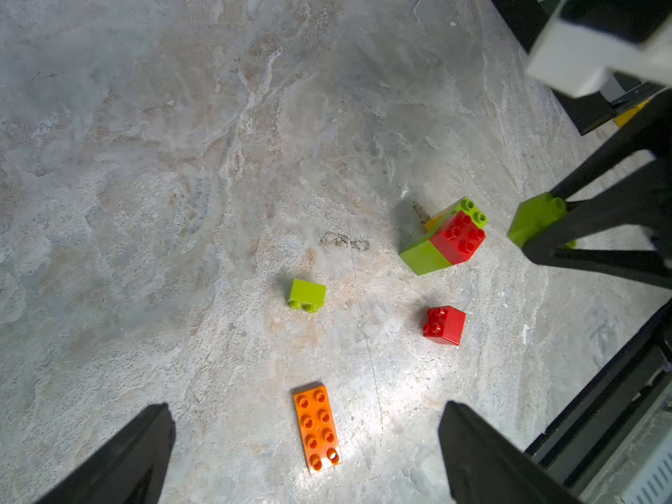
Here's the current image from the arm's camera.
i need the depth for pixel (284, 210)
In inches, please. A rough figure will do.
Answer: Depth: 12 inches.
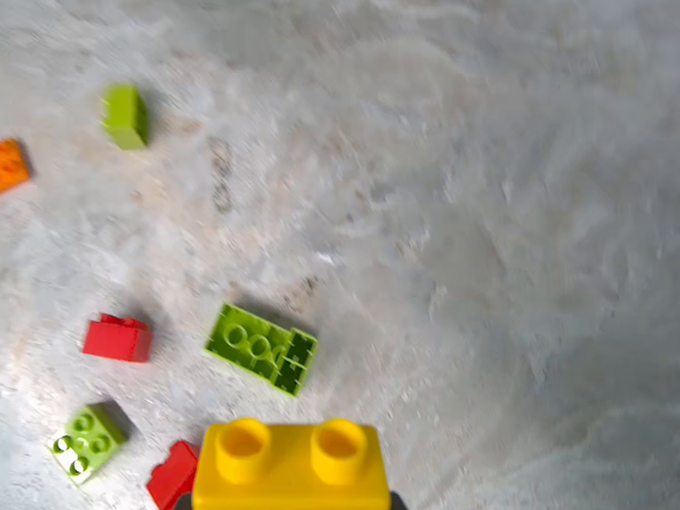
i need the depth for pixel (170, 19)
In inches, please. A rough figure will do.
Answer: Depth: 14 inches.
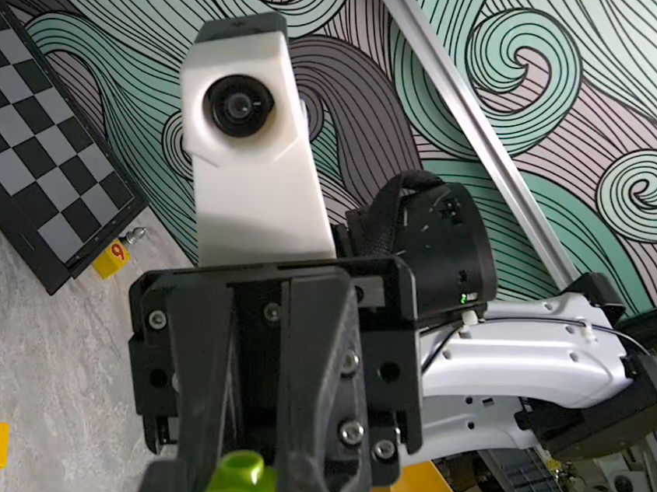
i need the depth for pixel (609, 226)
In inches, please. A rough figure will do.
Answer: Depth: 30 inches.
